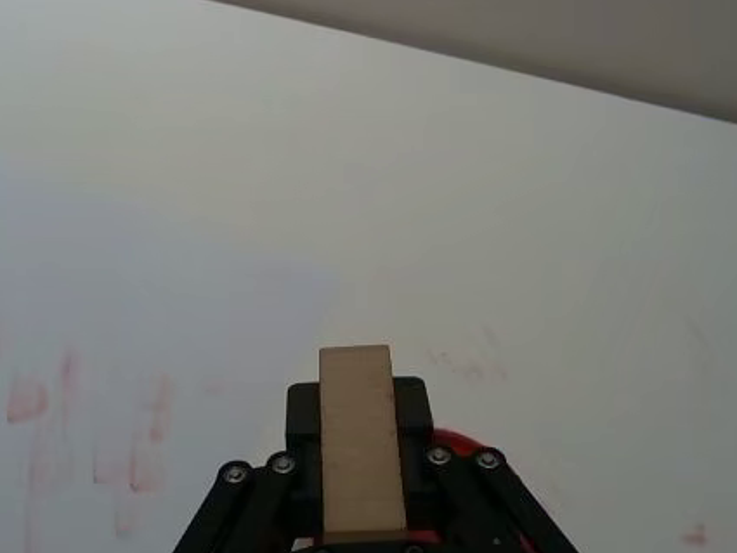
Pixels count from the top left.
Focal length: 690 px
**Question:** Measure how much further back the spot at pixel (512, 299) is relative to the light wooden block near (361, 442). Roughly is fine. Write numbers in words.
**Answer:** twelve centimetres

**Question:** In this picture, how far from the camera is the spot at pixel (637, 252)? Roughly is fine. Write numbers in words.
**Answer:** twenty-nine centimetres

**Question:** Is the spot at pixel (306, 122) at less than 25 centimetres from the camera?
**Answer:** no

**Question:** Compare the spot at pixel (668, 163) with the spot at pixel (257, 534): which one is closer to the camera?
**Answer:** the spot at pixel (257, 534)

